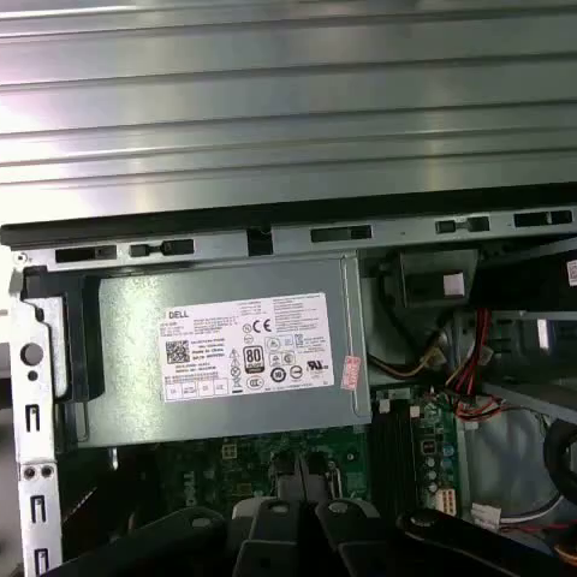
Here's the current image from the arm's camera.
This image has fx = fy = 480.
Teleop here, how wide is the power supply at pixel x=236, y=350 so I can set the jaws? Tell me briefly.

The estimated width of the power supply at pixel x=236, y=350 is 7.6 centimetres.

